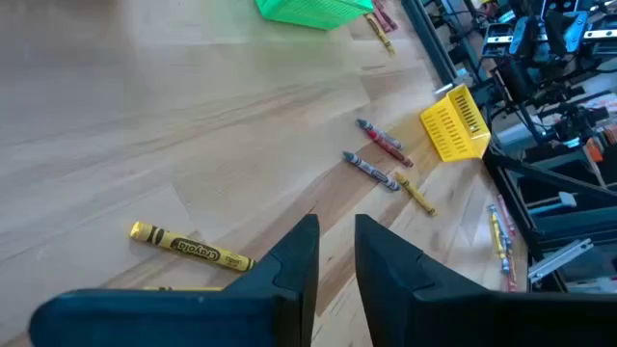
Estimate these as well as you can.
(1) If the photo is rotated 180 degrees, on which side of the yellow crayon at pixel x=147, y=232 does the red crayon at pixel x=373, y=135 appear, left or right?
Solution: left
(2) If the two were slid sideways, each keeping its distance from the camera, until they overlapped in the picture, which of the yellow crayon at pixel x=147, y=232 or the greyish crayon at pixel x=352, y=158 would be on top?
Solution: the yellow crayon
(3) If a cover slid in from the right edge of the image, would the yellow crayon at pixel x=147, y=232 be hidden before or after the greyish crayon at pixel x=352, y=158?
Solution: after
(4) If a pan meant to centre the yellow bin at pixel x=453, y=120 went the wrong way, which edge of the view would the yellow bin at pixel x=453, y=120 drift toward, left or right?
Solution: right
